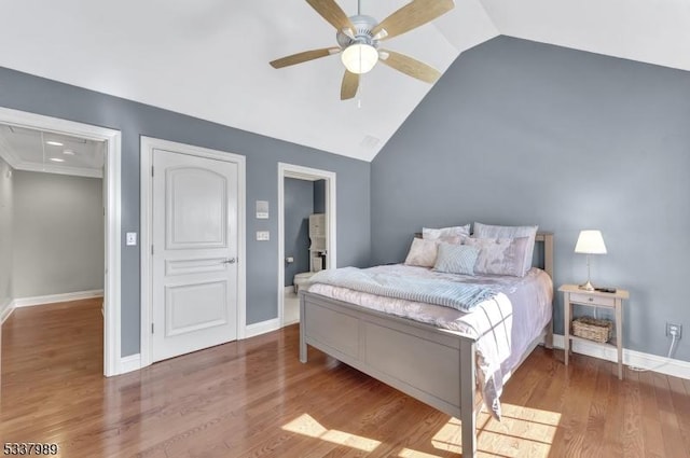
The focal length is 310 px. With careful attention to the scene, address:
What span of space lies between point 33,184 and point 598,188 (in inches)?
319

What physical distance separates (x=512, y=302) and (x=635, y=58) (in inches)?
102

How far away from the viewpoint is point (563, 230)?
133 inches

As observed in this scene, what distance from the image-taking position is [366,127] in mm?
4539

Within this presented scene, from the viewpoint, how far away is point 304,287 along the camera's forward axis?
3.10 m

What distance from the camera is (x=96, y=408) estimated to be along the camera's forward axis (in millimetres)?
2223

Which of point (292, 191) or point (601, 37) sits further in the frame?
point (292, 191)

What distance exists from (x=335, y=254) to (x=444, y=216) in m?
1.69

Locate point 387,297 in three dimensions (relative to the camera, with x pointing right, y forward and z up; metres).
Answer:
(0.32, 2.31, -0.51)

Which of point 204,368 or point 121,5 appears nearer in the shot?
point 121,5

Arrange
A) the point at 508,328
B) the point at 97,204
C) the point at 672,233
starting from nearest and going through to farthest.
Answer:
the point at 508,328
the point at 672,233
the point at 97,204

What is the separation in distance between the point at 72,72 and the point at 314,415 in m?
3.22

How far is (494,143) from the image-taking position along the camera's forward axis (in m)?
3.88

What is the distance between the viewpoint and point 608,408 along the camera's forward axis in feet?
7.27

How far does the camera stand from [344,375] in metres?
2.73

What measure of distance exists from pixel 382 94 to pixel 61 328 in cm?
513

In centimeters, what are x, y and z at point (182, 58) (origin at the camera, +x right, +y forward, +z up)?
(-143, 275, 150)

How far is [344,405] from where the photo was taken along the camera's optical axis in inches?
89.5

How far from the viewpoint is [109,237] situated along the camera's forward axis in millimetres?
2756

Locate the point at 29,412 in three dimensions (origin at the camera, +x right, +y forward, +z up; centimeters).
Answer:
(-219, 217, -127)

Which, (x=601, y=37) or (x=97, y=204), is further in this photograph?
(x=97, y=204)

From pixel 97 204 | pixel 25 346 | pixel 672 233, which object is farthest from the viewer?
pixel 97 204

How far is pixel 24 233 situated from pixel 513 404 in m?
7.28
